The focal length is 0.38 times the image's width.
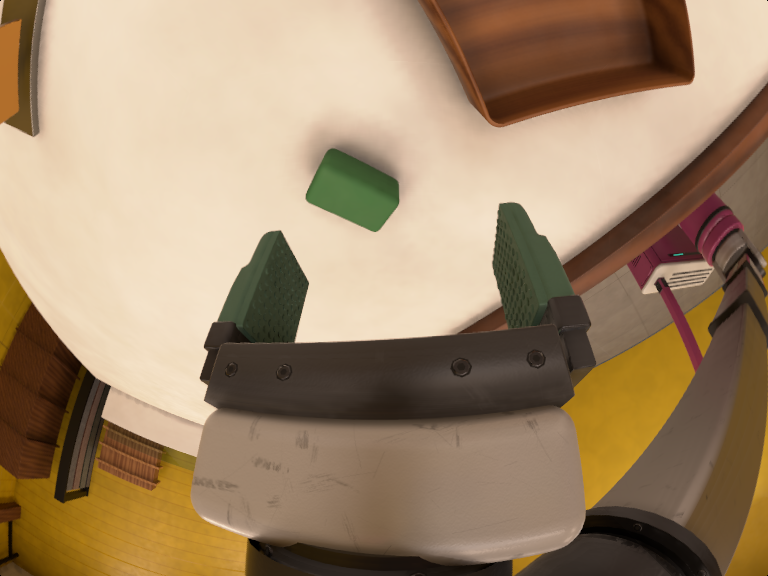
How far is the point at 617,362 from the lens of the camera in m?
2.856

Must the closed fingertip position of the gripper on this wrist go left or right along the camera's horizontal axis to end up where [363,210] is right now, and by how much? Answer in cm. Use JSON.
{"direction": "left", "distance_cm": 2.0}

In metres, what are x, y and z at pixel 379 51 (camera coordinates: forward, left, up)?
(0.158, 0.003, 0.169)

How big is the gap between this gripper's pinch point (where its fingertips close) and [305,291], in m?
0.051

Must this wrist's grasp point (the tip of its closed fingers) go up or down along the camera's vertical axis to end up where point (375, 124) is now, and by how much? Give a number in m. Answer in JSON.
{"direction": "up", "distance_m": 0.111}

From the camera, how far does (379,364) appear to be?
65 millimetres

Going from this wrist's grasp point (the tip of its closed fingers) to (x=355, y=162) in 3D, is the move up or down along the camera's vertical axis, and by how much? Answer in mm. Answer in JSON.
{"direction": "up", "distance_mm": 83}

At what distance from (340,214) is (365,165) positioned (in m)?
0.047

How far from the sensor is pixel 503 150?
214mm

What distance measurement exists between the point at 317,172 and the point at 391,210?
6.5 centimetres

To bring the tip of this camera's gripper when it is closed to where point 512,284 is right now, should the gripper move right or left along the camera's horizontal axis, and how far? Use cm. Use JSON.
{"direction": "right", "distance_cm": 4.5}

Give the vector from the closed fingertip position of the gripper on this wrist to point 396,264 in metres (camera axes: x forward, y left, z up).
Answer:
(0.197, -0.011, 0.008)

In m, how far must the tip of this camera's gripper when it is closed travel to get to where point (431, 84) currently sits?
0.144

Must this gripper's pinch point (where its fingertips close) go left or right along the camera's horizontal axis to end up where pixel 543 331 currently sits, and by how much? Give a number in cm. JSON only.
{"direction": "right", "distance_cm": 3.5}

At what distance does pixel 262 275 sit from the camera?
106 mm

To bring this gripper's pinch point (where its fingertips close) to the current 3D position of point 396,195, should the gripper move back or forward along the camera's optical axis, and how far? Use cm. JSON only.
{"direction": "forward", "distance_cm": 9.2}

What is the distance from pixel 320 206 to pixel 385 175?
0.061m

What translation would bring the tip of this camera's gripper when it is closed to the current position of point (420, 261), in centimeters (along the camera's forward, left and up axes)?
(19.2, -3.8, 1.1)

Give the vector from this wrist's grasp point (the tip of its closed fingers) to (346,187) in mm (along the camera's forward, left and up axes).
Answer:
(78, 32, 57)

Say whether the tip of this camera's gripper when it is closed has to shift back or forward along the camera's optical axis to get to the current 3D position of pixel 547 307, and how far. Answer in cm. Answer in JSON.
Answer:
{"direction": "back", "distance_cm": 5.5}
